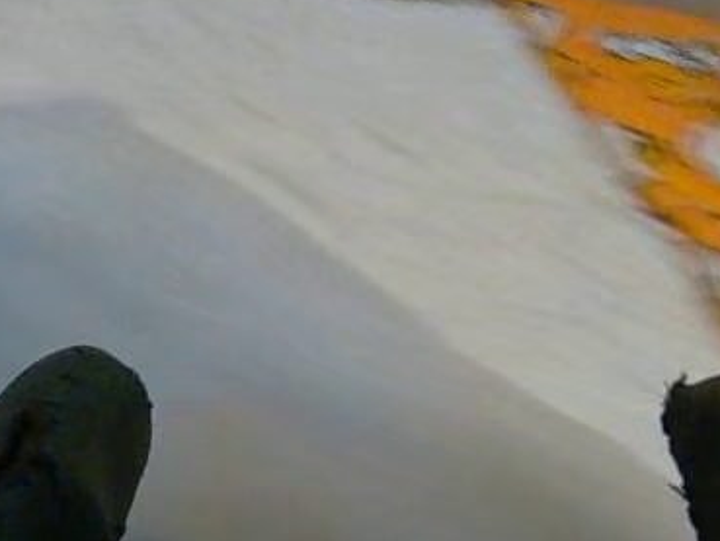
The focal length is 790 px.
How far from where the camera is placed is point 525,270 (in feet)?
1.638

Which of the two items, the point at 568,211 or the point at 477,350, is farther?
the point at 568,211

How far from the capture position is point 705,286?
0.510m

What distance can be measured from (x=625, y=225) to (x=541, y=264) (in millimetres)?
100

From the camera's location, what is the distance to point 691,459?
9.7cm

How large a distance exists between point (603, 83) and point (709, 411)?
775mm

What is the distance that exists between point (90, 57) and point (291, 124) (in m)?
0.190

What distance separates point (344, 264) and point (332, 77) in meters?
0.311

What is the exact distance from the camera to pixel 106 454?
84mm

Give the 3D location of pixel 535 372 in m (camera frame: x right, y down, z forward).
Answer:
(0.091, 0.053, 0.412)

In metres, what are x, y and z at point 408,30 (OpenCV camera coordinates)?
(0.052, -0.256, 0.877)

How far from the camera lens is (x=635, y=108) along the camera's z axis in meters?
0.770

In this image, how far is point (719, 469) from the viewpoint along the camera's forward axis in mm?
90

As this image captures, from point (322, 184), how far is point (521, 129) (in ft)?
0.746

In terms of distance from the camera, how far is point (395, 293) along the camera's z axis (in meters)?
0.455

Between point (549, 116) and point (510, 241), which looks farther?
point (549, 116)

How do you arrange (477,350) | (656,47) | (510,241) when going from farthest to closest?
1. (656,47)
2. (510,241)
3. (477,350)

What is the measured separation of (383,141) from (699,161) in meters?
0.271

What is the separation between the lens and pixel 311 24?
33.32 inches

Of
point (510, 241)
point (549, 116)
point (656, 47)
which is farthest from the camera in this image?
point (656, 47)

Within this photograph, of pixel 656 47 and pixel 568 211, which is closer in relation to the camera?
pixel 568 211

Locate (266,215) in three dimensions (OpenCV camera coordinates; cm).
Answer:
(-5.9, -3.3, 50.5)

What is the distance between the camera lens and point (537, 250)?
1.716 feet
